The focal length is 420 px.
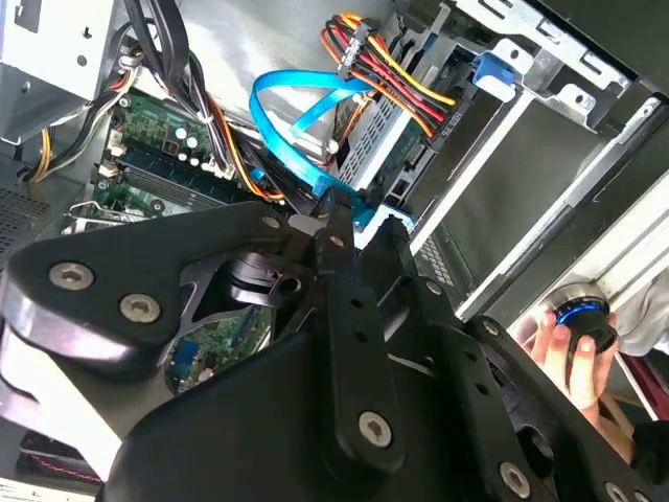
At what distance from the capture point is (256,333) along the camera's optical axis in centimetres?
35.2

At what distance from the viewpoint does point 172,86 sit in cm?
22.7

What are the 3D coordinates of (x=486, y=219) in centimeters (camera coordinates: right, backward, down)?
(9.9, -26.7, -1.9)

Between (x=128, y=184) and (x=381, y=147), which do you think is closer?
(x=381, y=147)

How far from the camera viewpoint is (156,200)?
1.107ft

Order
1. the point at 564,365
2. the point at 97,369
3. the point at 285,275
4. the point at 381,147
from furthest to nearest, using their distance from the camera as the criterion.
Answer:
1. the point at 564,365
2. the point at 381,147
3. the point at 285,275
4. the point at 97,369

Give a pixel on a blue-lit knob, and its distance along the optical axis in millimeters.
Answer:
(577,315), 422 millimeters

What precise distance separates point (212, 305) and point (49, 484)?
0.285 meters

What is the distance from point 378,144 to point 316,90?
14.2 cm

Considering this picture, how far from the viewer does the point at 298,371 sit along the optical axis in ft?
0.249

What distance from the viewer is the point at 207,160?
12.37 inches

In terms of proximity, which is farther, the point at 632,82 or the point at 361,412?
the point at 632,82

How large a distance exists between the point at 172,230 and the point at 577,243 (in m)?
0.179

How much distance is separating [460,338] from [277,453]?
0.174 feet

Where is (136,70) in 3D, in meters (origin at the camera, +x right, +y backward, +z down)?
(-0.126, -0.265, -0.115)

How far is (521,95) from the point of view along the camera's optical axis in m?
0.171

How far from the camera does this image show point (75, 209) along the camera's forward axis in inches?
12.37

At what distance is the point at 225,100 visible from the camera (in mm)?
315
